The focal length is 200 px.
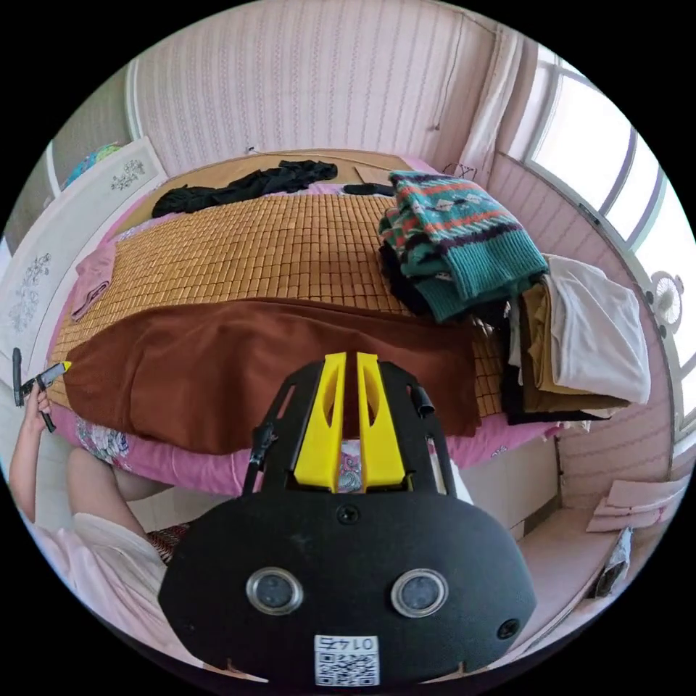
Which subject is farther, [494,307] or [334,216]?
[334,216]

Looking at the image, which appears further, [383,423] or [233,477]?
[233,477]

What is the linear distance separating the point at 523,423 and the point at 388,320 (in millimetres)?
317

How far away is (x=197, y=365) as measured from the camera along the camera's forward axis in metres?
0.28

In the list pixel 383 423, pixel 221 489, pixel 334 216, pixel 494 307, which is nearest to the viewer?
pixel 383 423

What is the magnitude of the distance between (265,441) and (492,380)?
15.13 inches

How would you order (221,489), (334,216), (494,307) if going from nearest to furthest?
1. (221,489)
2. (494,307)
3. (334,216)

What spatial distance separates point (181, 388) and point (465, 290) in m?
0.47

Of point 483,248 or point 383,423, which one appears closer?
point 383,423

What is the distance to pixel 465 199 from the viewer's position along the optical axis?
25.0cm

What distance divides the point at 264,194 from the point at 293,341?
1.994 ft

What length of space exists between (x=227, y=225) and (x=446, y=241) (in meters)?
0.58

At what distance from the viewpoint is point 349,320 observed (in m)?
0.33

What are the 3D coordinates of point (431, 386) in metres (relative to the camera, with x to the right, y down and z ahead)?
(0.129, 0.048, 0.298)

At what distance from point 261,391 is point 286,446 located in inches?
8.96

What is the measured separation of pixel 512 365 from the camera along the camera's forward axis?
0.963 feet

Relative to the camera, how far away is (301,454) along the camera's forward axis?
65 millimetres

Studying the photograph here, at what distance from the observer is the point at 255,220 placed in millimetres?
461

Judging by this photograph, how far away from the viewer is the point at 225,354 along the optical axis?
288mm

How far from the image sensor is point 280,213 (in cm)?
48.5

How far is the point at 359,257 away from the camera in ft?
1.37

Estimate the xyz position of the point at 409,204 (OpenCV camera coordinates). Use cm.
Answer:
(9.7, -24.0, 26.3)

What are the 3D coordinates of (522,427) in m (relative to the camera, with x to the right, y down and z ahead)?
(0.332, 0.138, 0.287)
